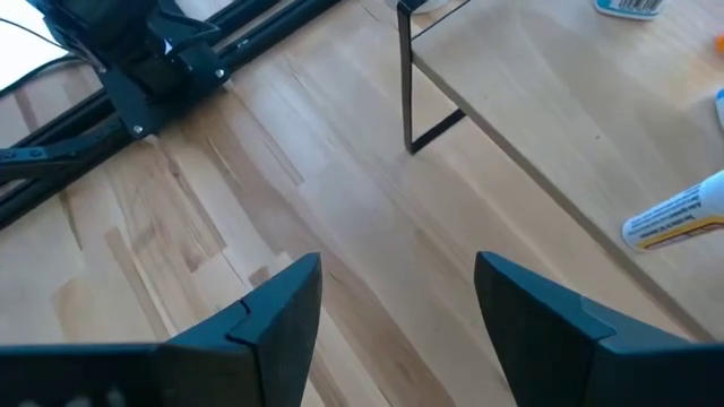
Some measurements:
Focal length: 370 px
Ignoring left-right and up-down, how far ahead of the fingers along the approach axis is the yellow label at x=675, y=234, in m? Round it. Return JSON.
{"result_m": 0.04}
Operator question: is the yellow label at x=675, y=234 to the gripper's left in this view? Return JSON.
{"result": false}
